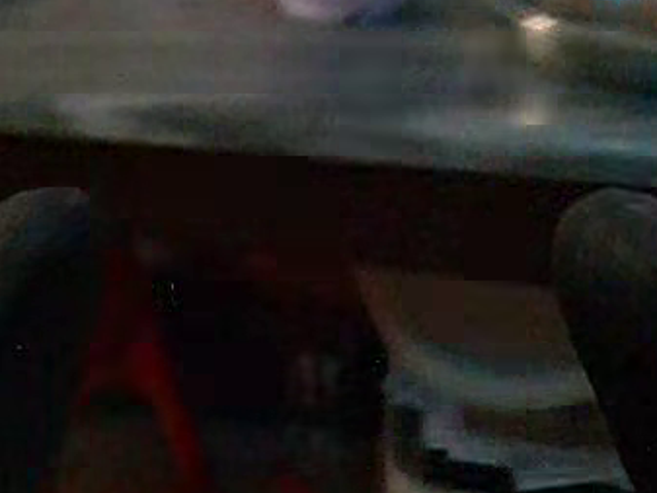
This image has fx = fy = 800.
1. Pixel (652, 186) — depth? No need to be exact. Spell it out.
Eleven inches.
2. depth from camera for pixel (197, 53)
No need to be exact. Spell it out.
Fourteen inches.
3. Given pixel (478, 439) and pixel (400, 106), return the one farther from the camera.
Pixel (478, 439).
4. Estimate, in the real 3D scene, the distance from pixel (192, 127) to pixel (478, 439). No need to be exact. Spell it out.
Twenty inches.
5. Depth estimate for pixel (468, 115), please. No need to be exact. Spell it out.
Twelve inches.
